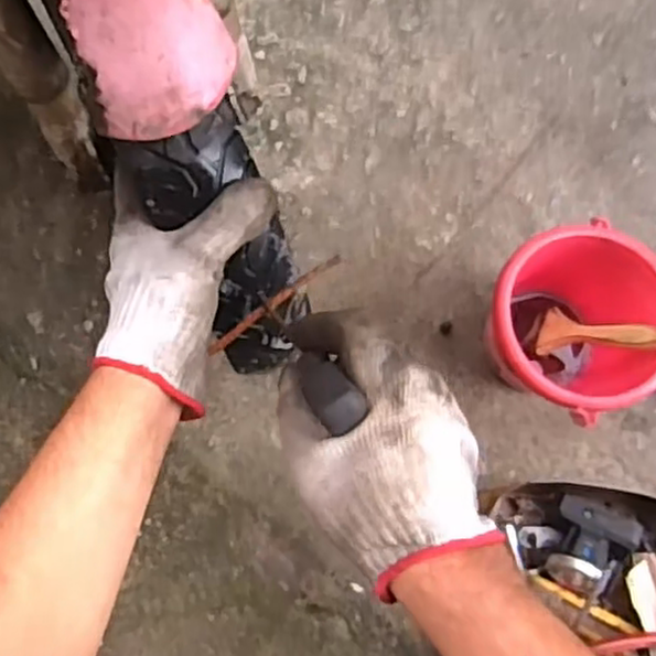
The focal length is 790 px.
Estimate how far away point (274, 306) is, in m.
0.461
